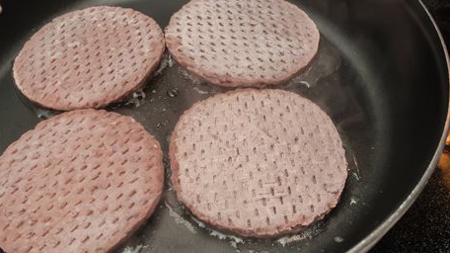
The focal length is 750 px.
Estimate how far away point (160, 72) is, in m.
0.505
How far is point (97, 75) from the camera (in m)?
0.493
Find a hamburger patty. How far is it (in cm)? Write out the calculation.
Location: (258, 162)
Endpoints: (169, 152), (346, 170)
Span in pixels = sqrt((346 - 169)^2 + (170 - 152)^2) = 178 px
Real span: about 10.6 cm
Depth = focal length * real span / span in pixels = 750 * 10.6 / 178 = 44.7 cm
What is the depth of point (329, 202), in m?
0.430
